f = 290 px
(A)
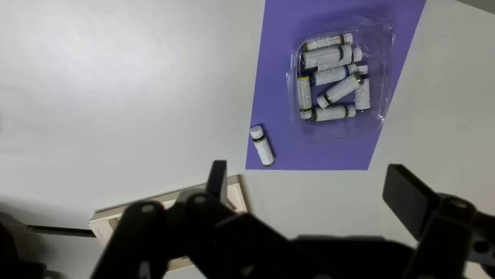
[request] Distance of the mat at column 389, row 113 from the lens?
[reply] ~55.2 cm
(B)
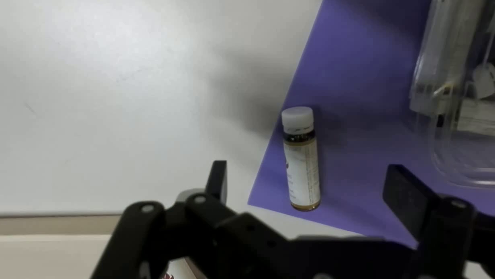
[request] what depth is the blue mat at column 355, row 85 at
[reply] ~21.1 cm
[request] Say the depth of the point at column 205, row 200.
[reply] ~11.6 cm
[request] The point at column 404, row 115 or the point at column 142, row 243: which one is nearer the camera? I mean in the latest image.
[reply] The point at column 142, row 243
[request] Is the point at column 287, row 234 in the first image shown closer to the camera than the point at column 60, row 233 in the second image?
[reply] No
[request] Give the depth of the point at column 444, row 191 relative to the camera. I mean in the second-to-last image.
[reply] ~67.3 cm
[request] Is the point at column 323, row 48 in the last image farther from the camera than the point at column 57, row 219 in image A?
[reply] No
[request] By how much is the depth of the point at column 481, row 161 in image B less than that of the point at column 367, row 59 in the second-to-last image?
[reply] 25.9 cm
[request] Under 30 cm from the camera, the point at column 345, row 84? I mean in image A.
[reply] No
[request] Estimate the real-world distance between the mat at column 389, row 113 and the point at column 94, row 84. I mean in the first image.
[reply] ~51.3 cm
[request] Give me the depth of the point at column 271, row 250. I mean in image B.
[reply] ~8.2 cm
